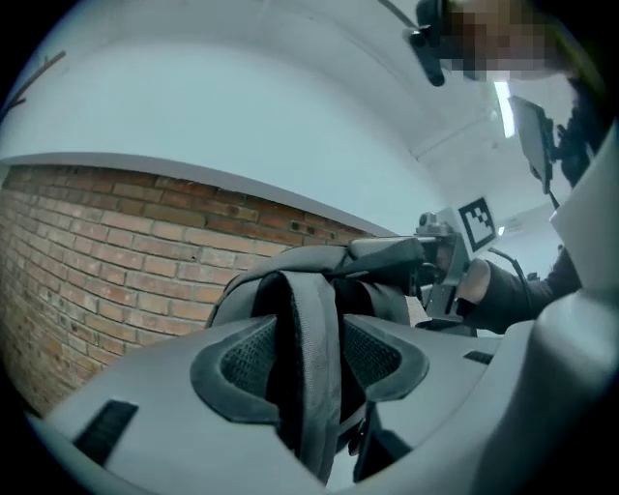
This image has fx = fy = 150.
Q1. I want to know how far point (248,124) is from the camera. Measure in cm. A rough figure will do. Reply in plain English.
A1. 43 centimetres from the camera.

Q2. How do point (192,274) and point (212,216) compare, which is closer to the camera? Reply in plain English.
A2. Point (192,274) is closest.

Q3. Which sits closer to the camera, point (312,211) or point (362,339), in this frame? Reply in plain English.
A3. Point (362,339), by the look of it.

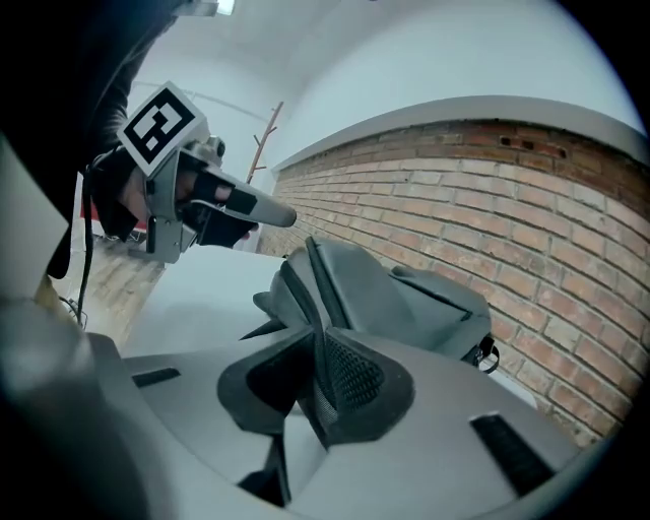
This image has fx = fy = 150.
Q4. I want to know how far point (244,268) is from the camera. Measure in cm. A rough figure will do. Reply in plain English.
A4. 39 centimetres from the camera.

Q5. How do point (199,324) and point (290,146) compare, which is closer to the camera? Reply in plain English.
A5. Point (199,324) is closest.

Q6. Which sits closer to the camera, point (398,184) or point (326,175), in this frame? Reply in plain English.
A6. Point (398,184), by the look of it.

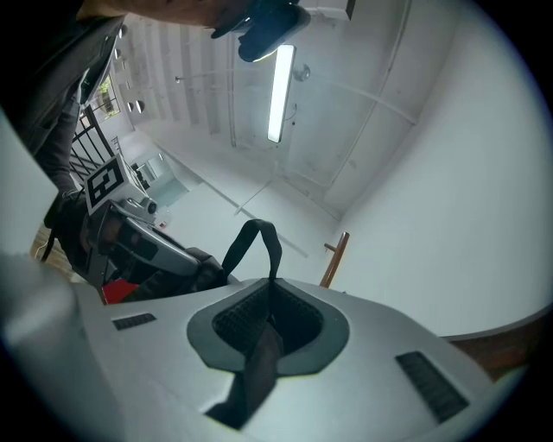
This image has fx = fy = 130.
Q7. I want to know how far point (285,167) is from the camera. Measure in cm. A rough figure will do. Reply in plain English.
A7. 238 centimetres from the camera.

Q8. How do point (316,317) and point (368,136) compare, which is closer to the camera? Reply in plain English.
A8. Point (316,317) is closest.

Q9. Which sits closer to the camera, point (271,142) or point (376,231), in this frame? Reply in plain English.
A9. Point (376,231), by the look of it.

